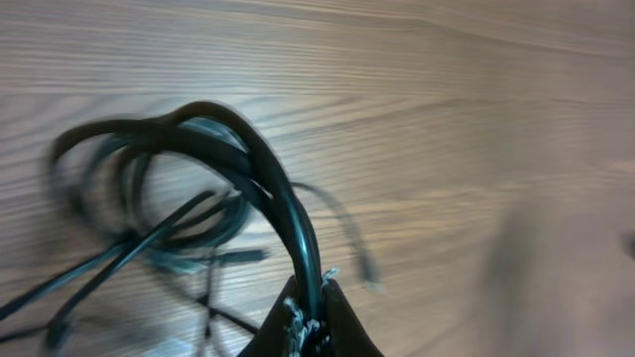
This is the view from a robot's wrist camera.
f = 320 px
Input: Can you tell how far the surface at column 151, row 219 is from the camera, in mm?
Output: Roughly 267 mm.
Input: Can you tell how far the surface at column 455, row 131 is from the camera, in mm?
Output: Roughly 423 mm.
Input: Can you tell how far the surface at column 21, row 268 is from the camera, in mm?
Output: Roughly 230 mm.
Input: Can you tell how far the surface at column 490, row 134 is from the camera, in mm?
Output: Roughly 452 mm.
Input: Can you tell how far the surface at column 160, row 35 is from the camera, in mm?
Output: Roughly 277 mm.
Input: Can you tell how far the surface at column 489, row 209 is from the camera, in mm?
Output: Roughly 443 mm.
